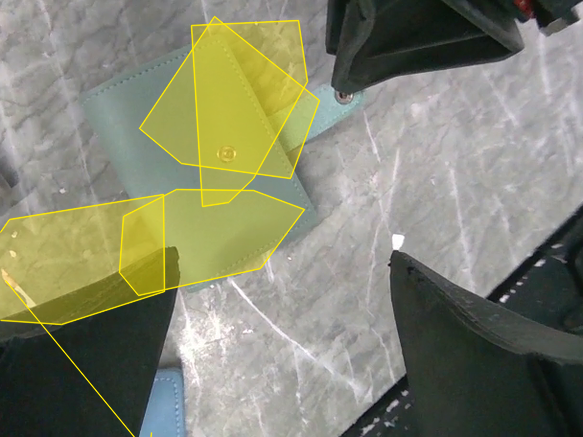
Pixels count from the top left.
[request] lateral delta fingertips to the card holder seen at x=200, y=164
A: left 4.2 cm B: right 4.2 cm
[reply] A
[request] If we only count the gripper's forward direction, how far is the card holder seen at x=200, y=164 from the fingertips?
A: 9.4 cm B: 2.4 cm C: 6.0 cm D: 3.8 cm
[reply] C
